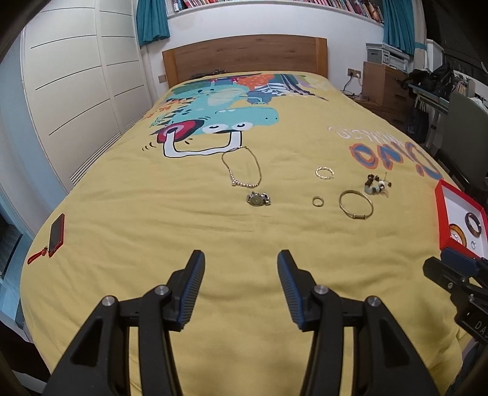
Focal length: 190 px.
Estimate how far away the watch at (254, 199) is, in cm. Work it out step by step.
Real span: about 4.0 cm
Endpoints: (246, 199), (269, 199)
Span in pixels = 269 - 246 = 23 px
Depth = focal length * real span / span in pixels = 190 * 4.0 / 23 = 33.0 cm
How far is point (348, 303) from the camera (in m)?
0.068
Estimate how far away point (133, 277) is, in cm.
23.6
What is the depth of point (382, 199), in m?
0.286
